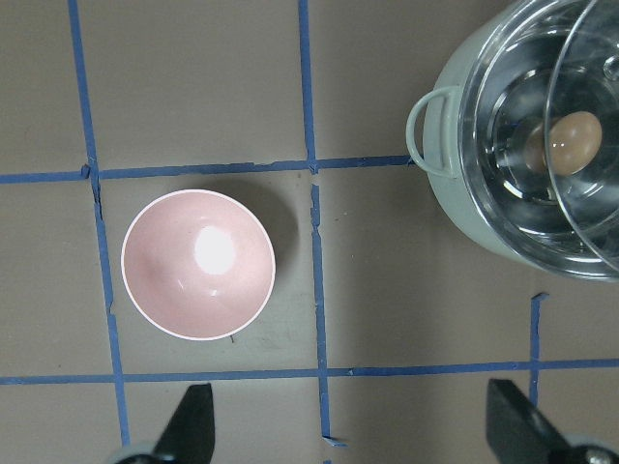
**Please tell me the depth of point (340, 198) as seen from the camera. Tell me briefly.**
48.8 centimetres or so.

**Given point (516, 99) and point (492, 285), return the one closer to the camera. Answer in a sentence.**
Point (516, 99) is in front.

**Tell me which of point (265, 40) and point (466, 201) sits nearer to the lens. Answer in a sentence.**
Point (466, 201) is nearer.

